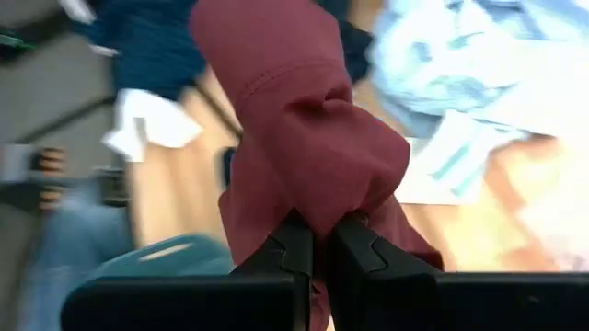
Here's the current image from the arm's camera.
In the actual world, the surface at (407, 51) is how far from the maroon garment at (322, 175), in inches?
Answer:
12.4 inches.
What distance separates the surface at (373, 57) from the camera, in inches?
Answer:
15.7 inches.
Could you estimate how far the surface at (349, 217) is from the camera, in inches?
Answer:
3.4 inches.
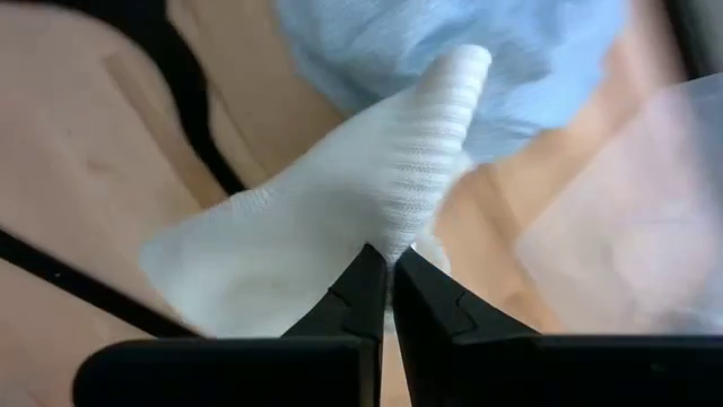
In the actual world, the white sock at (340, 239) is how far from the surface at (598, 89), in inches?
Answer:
11.7 inches.
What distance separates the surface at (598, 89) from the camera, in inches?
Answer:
12.1 inches.
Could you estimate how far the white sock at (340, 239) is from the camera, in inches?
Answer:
4.9 inches.
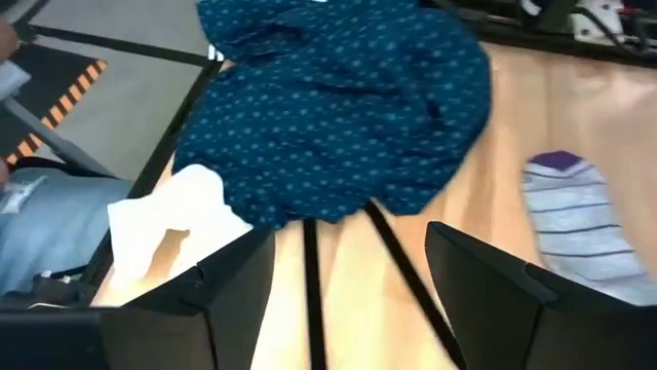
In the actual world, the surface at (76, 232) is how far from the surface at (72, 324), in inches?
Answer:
21.5 inches.
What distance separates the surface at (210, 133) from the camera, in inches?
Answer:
12.3 inches.
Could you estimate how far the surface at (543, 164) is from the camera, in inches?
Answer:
12.6 inches.
